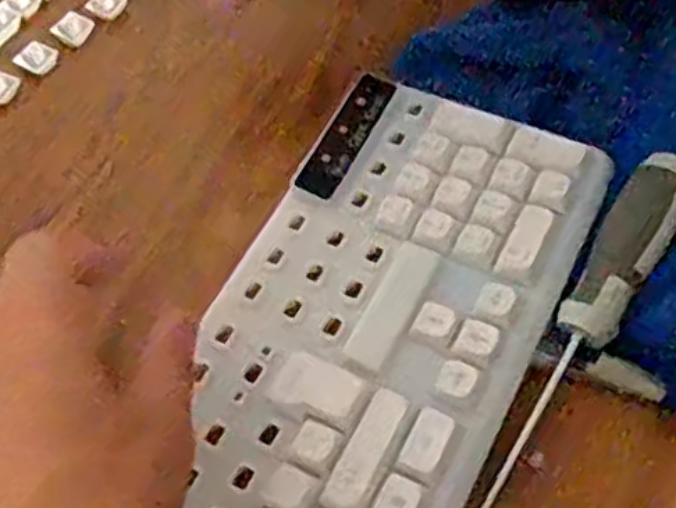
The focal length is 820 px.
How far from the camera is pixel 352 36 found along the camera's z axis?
401 millimetres

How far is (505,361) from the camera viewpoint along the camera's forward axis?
0.321 metres

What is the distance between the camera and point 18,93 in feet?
1.437

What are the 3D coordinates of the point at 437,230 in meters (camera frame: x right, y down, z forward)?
(0.043, -0.010, 0.352)

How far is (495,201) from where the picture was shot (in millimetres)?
354

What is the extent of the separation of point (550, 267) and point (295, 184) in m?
0.119

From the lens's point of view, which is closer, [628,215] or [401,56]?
[628,215]

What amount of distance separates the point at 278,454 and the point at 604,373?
13.5 centimetres

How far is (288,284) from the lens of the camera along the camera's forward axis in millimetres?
351

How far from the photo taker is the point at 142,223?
1.252 ft

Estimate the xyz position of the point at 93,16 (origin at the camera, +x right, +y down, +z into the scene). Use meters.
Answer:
(-0.136, -0.133, 0.467)

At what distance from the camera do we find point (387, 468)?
30.2 cm

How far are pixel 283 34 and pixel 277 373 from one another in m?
0.179

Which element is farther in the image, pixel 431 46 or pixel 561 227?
pixel 431 46

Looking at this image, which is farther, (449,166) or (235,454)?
(449,166)

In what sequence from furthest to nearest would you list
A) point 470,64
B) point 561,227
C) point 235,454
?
point 470,64 → point 561,227 → point 235,454

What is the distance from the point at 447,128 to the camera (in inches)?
14.91

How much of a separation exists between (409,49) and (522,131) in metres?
0.069

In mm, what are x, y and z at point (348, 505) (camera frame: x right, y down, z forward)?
(4, 92, 299)

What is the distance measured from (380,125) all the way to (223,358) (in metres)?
0.134

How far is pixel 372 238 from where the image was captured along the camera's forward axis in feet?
1.169

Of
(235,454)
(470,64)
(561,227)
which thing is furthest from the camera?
(470,64)

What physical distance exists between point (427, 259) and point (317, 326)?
54 millimetres
